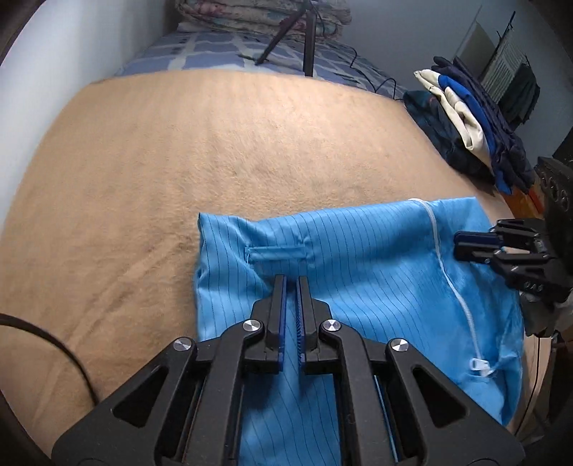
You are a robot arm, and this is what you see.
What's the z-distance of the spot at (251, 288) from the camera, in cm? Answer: Its depth is about 11.0 cm.
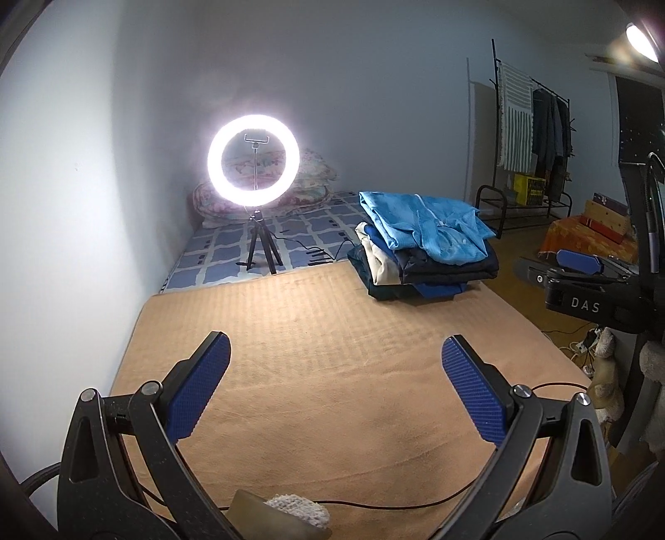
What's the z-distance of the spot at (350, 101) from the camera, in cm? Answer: Its depth is about 145.3 cm.
